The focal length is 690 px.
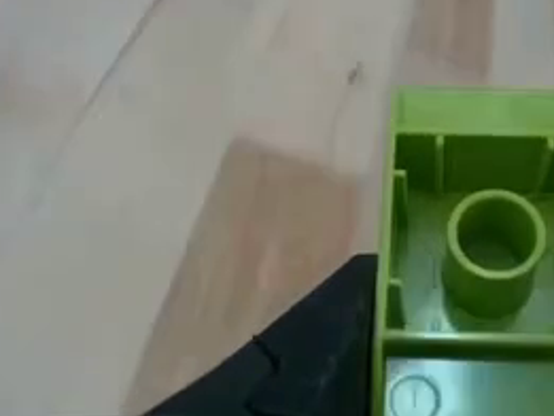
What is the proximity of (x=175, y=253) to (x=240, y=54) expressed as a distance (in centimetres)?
8.7

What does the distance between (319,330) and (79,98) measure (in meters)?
0.17

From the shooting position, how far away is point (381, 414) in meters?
0.09

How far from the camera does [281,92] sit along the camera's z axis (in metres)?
0.25

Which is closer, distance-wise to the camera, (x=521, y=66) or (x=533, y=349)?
(x=533, y=349)

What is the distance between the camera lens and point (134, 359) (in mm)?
184

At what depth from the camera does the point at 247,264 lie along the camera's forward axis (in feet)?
0.67

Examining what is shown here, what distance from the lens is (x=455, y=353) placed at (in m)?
0.09

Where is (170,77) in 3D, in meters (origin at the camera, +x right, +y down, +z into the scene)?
(-0.034, -0.044, 0.241)

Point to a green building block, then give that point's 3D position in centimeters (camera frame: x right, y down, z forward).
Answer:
[497, 289], at (3.0, 1.1, 9.1)

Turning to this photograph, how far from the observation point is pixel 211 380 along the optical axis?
7.0cm

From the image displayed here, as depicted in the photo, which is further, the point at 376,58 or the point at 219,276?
the point at 376,58

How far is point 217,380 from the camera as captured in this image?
6.9 cm

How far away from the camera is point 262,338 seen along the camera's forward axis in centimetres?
7.8

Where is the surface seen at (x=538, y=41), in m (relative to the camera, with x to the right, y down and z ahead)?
(0.122, -0.079, 0.305)

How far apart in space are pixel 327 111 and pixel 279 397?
19.1 centimetres

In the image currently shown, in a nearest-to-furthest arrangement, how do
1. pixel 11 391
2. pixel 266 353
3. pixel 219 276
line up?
pixel 266 353
pixel 11 391
pixel 219 276
